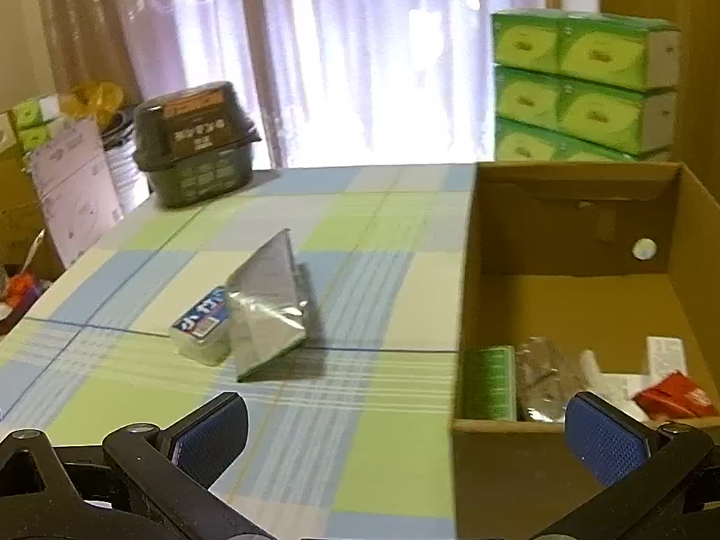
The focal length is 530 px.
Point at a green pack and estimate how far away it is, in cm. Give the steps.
Location: (487, 382)
Edge pixels: (460, 383), (516, 383)
Size in pixels = 516 - 460 = 56 px
Real size ~ 3.5 cm
Distance = focal length * real size / size in pixels = 530 * 3.5 / 56 = 33.1 cm
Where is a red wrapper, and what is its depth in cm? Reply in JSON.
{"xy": [677, 396], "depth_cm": 27.2}
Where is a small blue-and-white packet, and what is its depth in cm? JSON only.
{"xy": [202, 323], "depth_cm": 48.3}
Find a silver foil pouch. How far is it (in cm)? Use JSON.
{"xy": [267, 314], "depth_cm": 46.1}
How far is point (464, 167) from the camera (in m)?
0.823
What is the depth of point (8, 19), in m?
1.491
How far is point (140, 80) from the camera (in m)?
1.648
